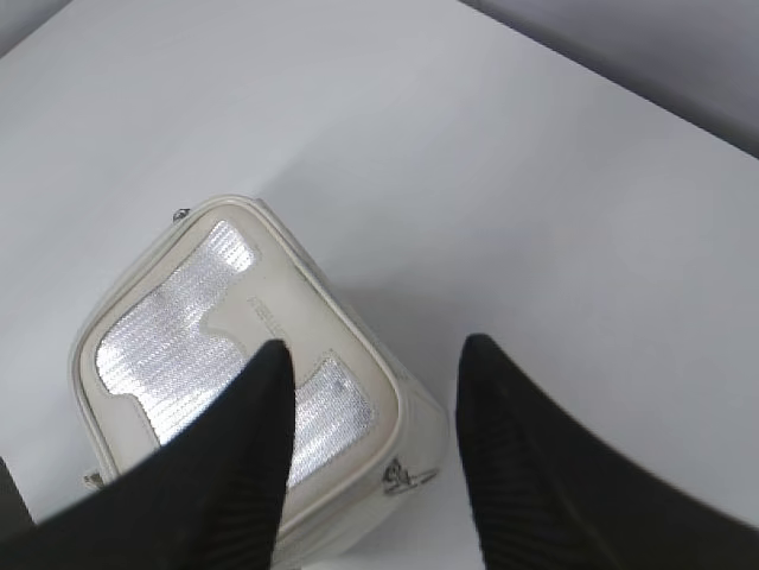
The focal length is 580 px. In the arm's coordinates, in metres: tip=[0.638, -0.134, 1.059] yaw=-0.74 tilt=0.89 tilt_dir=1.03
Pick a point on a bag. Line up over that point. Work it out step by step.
Bag: pixel (155, 298)
Where the gripper would land: (471, 479)
Error right in the image ≈ -0.154 m
Error up in the image ≈ 0.091 m
Image right, in the arm's axes = (cos(yaw), sin(yaw)) = (cos(-0.74), sin(-0.74)) = (0.738, -0.674)
Image up, in the arm's axes = (-sin(yaw), cos(yaw)) = (0.674, 0.738)
Move = error right × image right + error up × image up = -0.154 × (0.738, -0.674) + 0.091 × (0.674, 0.738) = (-0.052, 0.171) m
New position = tip + move = (0.638, -0.134) + (-0.052, 0.171) = (0.586, 0.037) m
Distance to move = √((-0.052)² + 0.171²) = 0.179 m
Lined up to begin with (within 0.02 m)? 0.179 ≥ 0.02, so no
